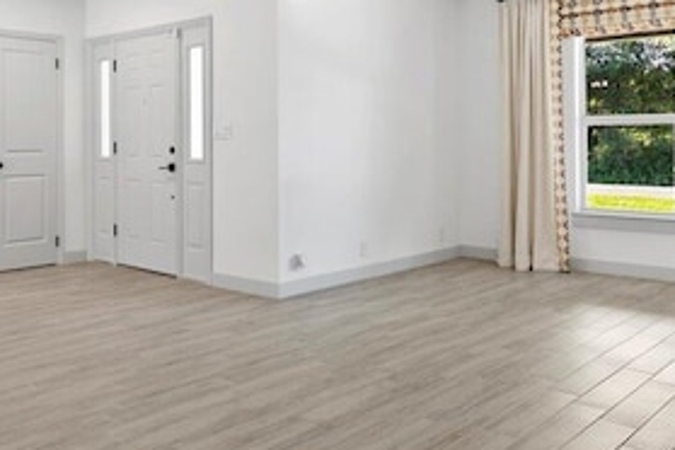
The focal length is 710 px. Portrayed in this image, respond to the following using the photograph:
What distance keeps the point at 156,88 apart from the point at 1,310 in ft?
7.92

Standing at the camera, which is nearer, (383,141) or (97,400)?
(97,400)

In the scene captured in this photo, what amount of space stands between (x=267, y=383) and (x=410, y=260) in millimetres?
3385

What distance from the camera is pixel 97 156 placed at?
7.12 metres

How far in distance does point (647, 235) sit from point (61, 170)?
5.57m

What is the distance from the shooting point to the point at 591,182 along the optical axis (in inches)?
271

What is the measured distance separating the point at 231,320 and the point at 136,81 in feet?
9.55

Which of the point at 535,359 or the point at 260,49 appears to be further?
the point at 260,49

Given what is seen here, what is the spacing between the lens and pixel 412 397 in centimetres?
348

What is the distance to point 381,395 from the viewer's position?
11.5ft

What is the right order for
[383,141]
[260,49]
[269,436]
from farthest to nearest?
[383,141]
[260,49]
[269,436]

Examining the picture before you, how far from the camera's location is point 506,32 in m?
6.76

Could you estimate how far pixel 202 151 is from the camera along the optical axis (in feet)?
19.9

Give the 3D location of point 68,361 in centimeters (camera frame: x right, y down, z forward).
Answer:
(-150, 75, 395)

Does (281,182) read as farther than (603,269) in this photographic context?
No

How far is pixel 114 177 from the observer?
6.98 m

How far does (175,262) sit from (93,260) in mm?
1435

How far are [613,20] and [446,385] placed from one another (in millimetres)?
4097

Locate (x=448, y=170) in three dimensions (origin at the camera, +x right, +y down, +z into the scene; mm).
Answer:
(1121, -588, 7361)

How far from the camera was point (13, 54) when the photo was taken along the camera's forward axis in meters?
6.57

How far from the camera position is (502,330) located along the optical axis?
15.4 feet

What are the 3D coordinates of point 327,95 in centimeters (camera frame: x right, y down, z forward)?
(-9, -110, 587)

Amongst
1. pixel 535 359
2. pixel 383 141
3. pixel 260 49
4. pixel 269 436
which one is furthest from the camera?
pixel 383 141
